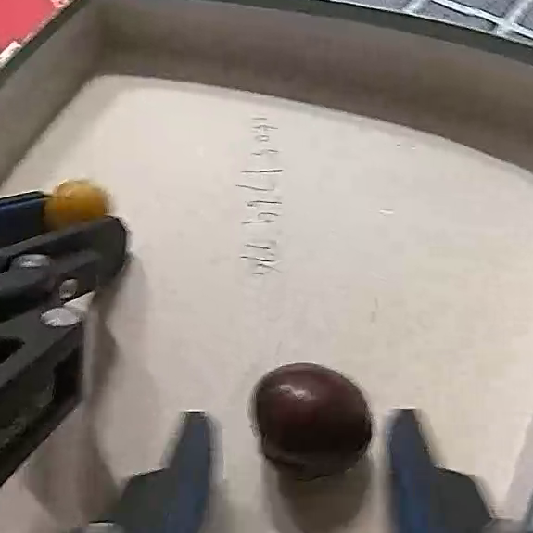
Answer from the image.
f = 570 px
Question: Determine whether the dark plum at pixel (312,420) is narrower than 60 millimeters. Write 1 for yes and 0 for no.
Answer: 1

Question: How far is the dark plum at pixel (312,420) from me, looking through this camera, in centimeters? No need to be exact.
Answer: 12 centimeters.

